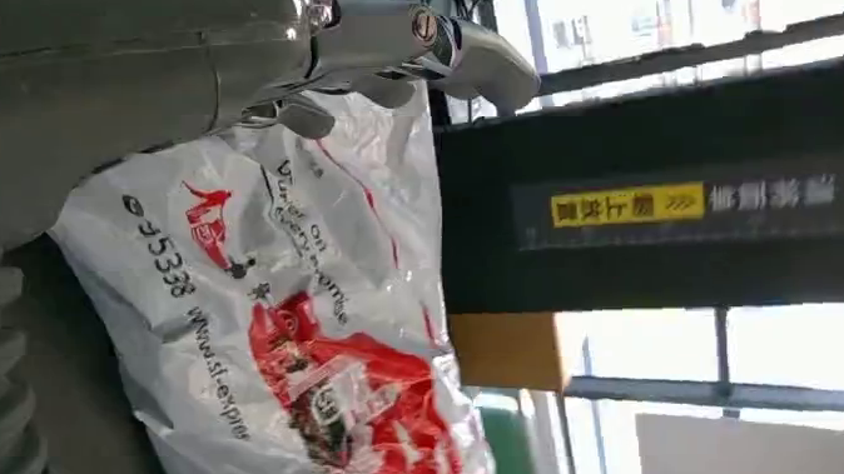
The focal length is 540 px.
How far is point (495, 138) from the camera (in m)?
0.335
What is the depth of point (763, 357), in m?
2.152
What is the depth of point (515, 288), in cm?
36.1
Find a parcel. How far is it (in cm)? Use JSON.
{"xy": [298, 349], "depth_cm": 18.0}
